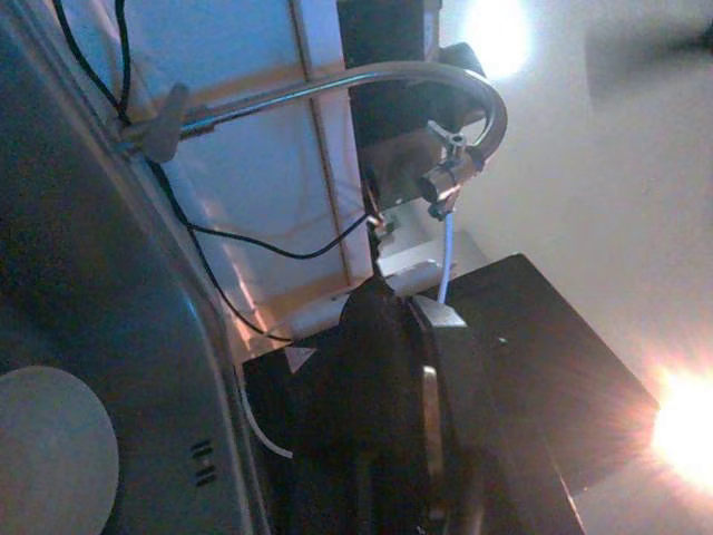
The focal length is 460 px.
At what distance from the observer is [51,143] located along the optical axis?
358mm

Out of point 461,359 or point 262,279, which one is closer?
point 461,359

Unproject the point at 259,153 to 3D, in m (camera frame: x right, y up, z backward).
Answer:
(-0.118, 0.136, -0.532)

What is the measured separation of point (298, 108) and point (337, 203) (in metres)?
0.142

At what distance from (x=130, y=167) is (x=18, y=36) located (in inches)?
5.25

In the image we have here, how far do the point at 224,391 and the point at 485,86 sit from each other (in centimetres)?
40.7

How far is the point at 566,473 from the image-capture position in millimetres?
467

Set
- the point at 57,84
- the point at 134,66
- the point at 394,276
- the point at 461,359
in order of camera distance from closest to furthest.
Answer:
the point at 461,359, the point at 57,84, the point at 134,66, the point at 394,276

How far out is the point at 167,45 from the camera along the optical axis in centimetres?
41.0

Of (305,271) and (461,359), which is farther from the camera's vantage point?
(305,271)

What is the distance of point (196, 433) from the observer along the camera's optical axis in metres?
0.462

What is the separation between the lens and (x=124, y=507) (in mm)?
425

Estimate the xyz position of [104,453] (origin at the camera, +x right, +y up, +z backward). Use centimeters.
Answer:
(-24.5, -17.7, -43.1)

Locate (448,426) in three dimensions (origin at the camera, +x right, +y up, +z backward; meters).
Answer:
(0.014, -0.024, -0.070)

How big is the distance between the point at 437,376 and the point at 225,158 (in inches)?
19.91

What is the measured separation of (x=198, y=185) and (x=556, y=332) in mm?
474

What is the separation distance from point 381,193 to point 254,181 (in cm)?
17.9

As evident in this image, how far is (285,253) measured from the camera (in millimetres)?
637

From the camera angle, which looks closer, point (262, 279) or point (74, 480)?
point (74, 480)

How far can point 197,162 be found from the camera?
0.529 m

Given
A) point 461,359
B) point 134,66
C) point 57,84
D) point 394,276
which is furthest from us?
point 394,276

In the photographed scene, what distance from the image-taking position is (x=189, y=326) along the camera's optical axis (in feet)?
1.671

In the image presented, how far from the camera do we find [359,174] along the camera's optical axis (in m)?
0.574
